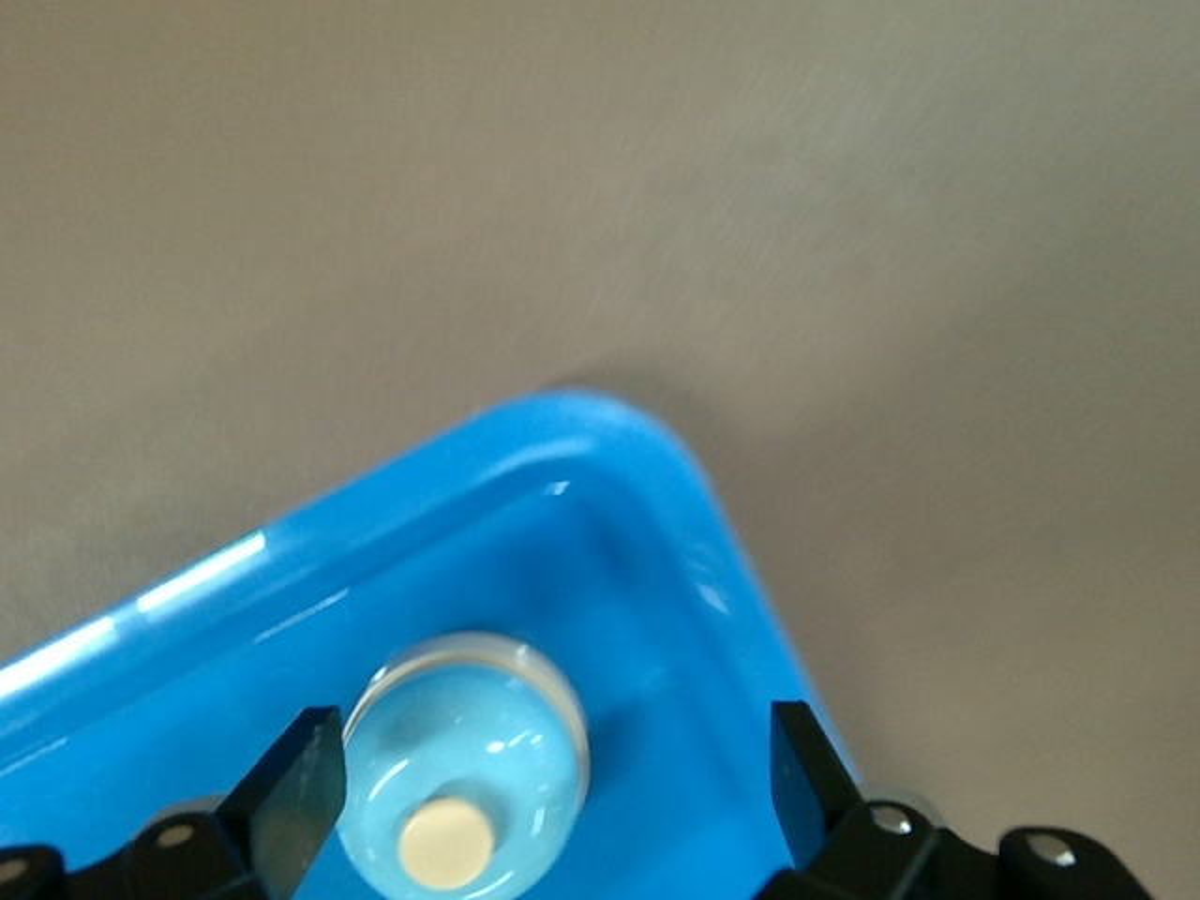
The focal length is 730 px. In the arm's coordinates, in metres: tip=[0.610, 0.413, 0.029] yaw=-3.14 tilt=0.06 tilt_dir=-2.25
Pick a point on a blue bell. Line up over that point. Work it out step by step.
Blue bell: pixel (460, 777)
Going straight down, the gripper lands at: (557, 687)
Offset right in the picture ≈ -0.021 m
Offset up in the picture ≈ -0.012 m
Picture right, in the arm's axes = (cos(yaw), sin(yaw)) = (cos(-3.14), sin(-3.14)) = (-1.000, -0.002)
Picture up, in the arm's axes = (-sin(yaw), cos(yaw)) = (0.002, -1.000)
Move = offset right × picture right + offset up × picture up = -0.021 × (-1.000, -0.002) + (-0.012) × (0.002, -1.000) = (0.021, 0.012) m
New position = tip + move = (0.610, 0.413) + (0.021, 0.012) = (0.631, 0.425) m
Length of the move = √(0.021² + 0.012²) = 0.024 m
Lined up to begin with (within 0.02 m)? 0.024 ≥ 0.02, so no
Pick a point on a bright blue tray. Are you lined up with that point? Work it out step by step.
Bright blue tray: pixel (638, 495)
Going straight down, the gripper lands at: (557, 687)
Offset right in the picture ≈ 0.020 m
Offset up in the picture ≈ 0.049 m
Picture right, in the arm's axes = (cos(yaw), sin(yaw)) = (cos(-3.14), sin(-3.14)) = (-1.000, -0.002)
Picture up, in the arm's axes = (-sin(yaw), cos(yaw)) = (0.002, -1.000)
Move = offset right × picture right + offset up × picture up = 0.020 × (-1.000, -0.002) + 0.049 × (0.002, -1.000) = (-0.020, -0.049) m
New position = tip + move = (0.610, 0.413) + (-0.020, -0.049) = (0.590, 0.364) m
Length of the move = √((-0.020)² + (-0.049)²) = 0.053 m
Lined up (within 0.02 m)? 0.053 ≥ 0.02, so no
